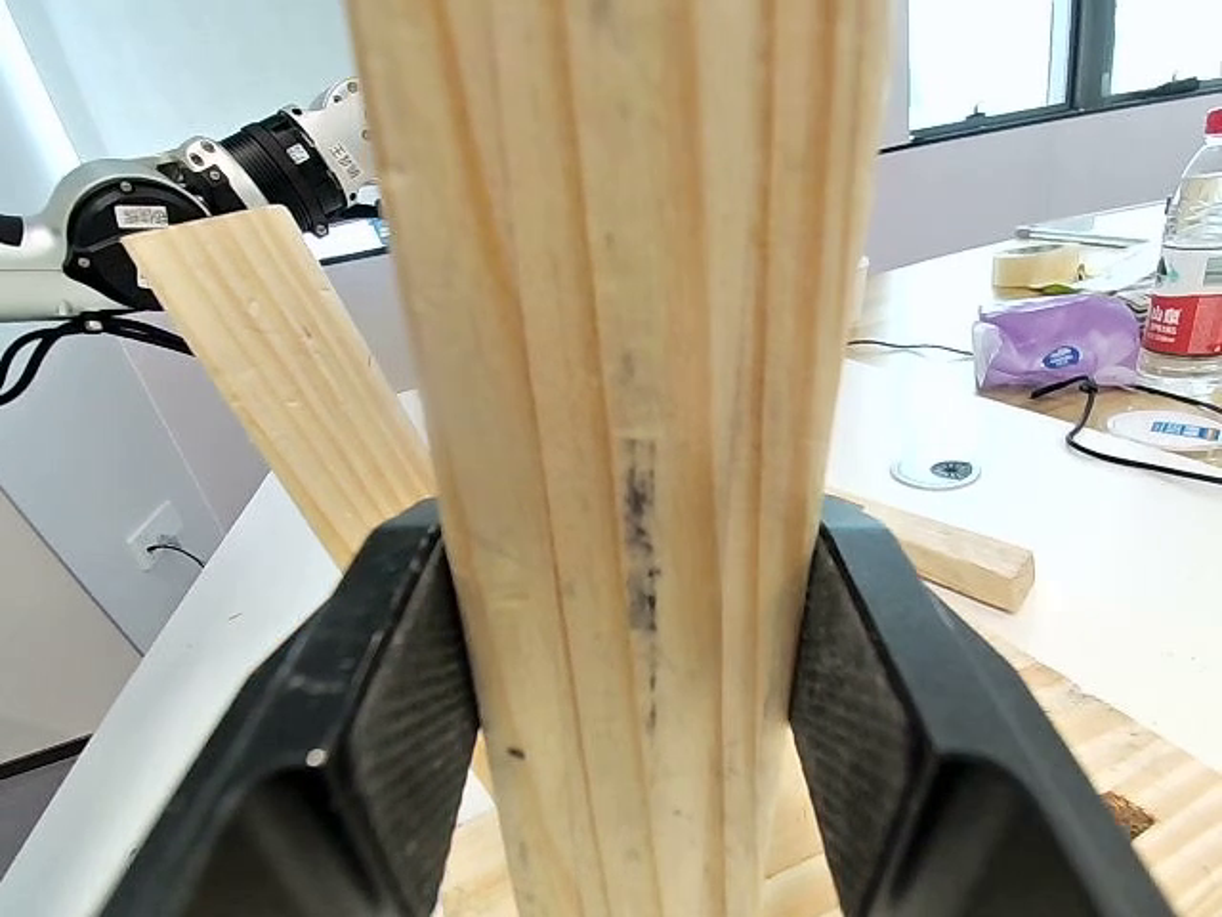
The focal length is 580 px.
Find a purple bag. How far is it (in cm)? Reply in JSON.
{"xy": [1051, 339], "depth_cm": 52.7}
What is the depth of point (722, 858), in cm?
8.6
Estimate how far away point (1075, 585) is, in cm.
30.2
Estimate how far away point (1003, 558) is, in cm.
30.2
